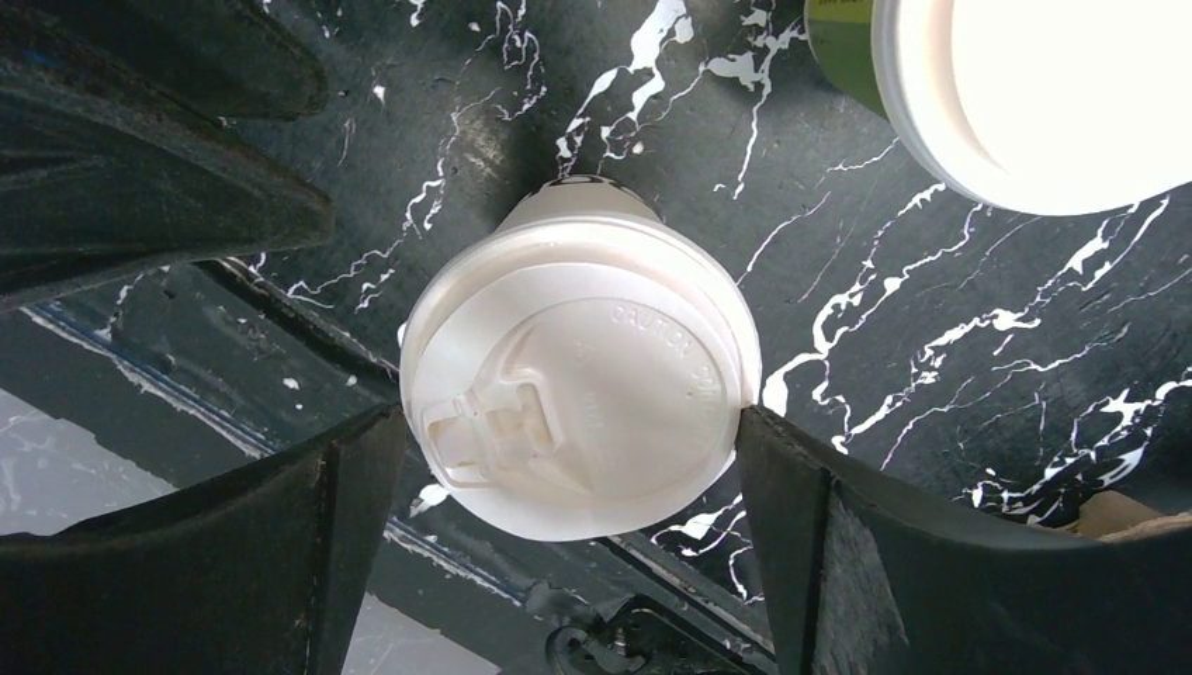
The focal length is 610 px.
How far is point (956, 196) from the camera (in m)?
0.241
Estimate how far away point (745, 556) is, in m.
0.334
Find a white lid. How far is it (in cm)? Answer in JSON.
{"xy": [581, 359], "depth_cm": 13.4}
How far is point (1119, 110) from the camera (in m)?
0.116
